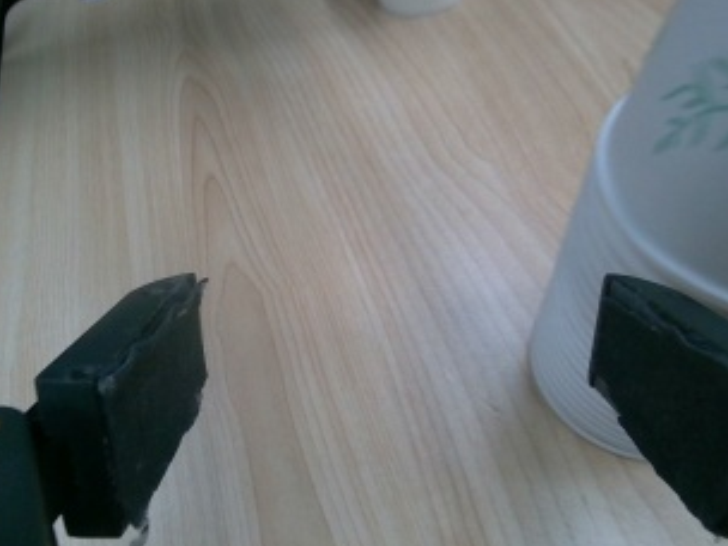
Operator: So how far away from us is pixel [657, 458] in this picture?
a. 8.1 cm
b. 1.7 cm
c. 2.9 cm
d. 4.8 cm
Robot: a. 8.1 cm
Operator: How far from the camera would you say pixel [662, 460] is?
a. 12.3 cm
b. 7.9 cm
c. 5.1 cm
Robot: b. 7.9 cm
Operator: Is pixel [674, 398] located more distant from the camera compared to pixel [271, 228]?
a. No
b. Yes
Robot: a. No
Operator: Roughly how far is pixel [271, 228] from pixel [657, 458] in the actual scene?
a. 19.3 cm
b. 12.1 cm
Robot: a. 19.3 cm
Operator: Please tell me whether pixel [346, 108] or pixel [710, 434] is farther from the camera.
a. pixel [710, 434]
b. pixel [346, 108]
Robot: b. pixel [346, 108]
